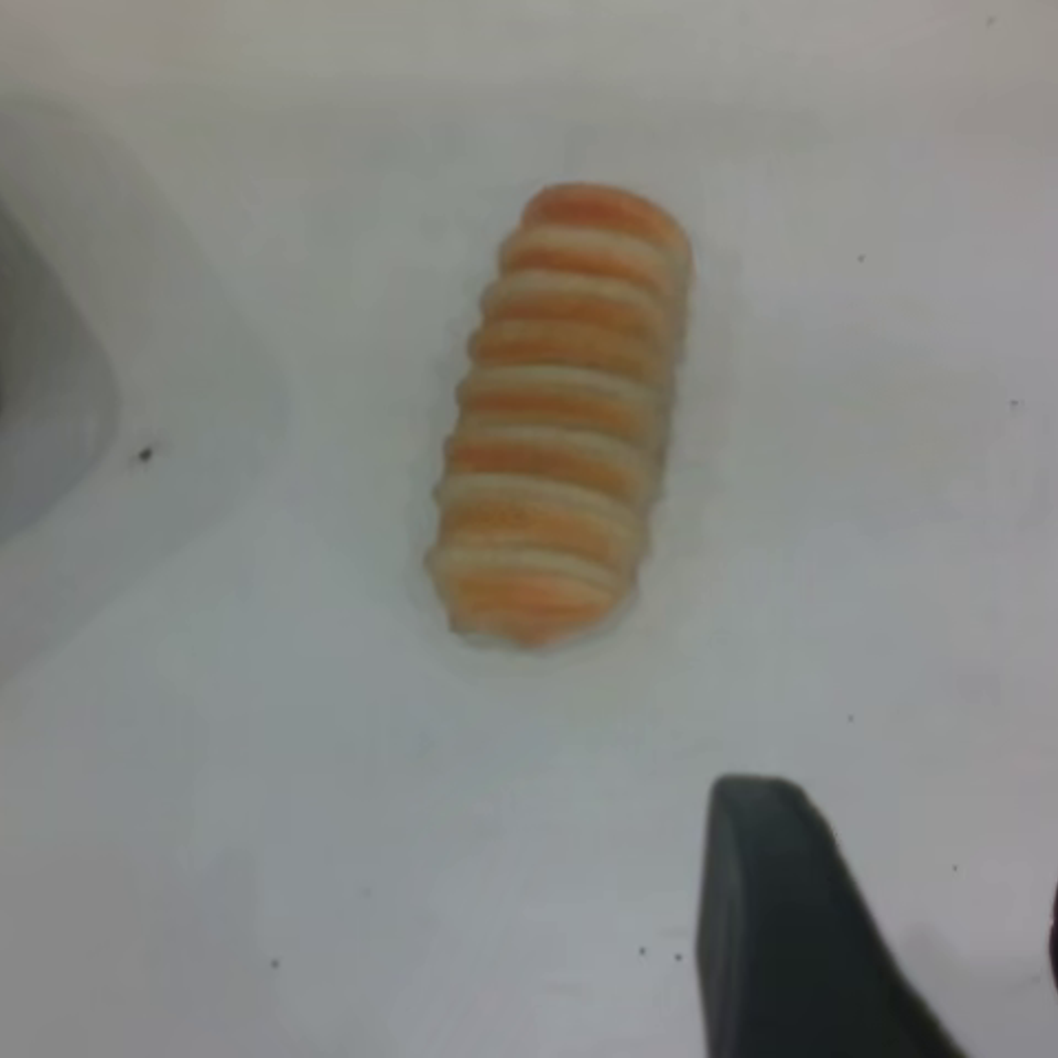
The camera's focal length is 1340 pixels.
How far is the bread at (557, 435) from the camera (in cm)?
41.2
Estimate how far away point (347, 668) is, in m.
0.41
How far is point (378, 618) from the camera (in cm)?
41.9
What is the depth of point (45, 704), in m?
0.43
